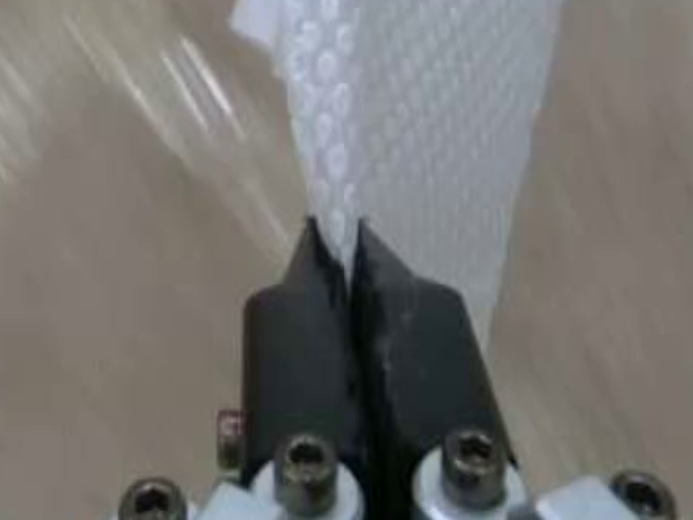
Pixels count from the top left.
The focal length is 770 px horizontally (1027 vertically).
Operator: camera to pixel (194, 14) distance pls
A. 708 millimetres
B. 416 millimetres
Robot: B
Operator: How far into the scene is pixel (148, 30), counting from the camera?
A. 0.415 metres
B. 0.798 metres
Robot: A
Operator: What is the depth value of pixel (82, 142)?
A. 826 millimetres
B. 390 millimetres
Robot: B
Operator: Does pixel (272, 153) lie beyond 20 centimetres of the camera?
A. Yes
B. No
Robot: A
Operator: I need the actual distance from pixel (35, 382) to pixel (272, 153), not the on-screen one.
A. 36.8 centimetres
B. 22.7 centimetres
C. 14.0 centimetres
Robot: C
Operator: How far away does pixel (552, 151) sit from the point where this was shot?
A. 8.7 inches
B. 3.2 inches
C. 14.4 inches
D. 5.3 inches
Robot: C
